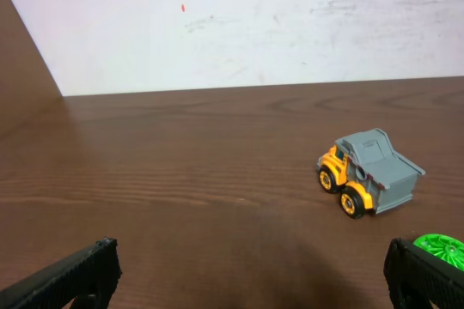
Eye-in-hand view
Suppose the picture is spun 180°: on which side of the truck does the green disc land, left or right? Left.
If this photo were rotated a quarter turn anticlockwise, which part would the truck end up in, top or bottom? Top.
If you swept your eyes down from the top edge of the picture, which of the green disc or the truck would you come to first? The truck.
